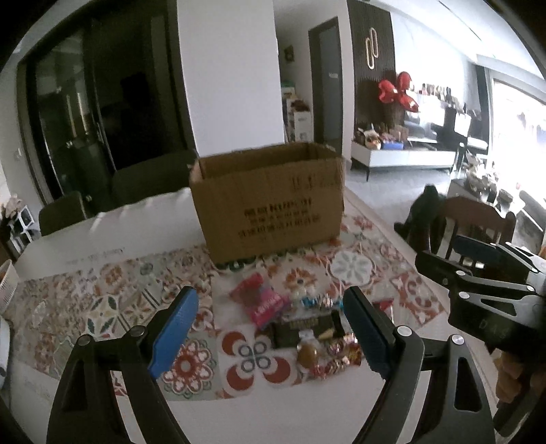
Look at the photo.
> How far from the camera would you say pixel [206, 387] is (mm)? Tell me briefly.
191 millimetres.
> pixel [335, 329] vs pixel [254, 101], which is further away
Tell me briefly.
Pixel [254, 101] is more distant.
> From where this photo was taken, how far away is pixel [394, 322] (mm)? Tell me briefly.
235 millimetres.
